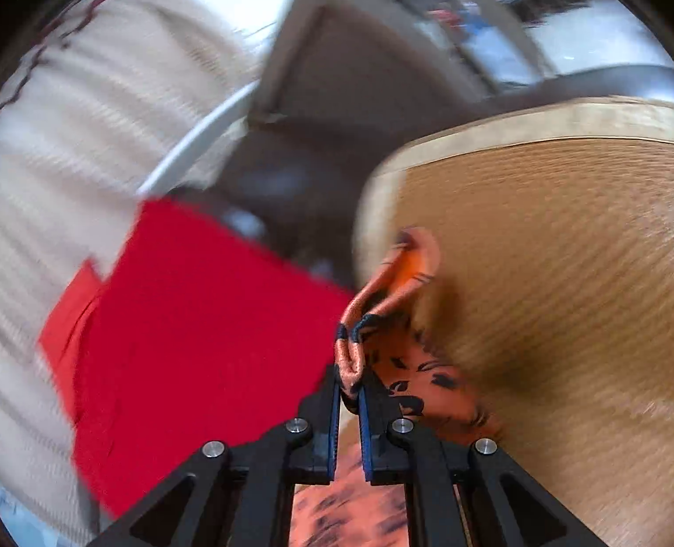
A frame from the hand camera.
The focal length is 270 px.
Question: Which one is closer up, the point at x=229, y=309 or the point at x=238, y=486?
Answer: It's the point at x=238, y=486.

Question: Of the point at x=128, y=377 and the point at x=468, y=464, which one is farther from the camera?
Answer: The point at x=128, y=377 lies farther out.

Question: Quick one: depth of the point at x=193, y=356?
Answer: Its depth is about 42.8 cm.

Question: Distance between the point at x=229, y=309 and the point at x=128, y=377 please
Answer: 31.1 cm

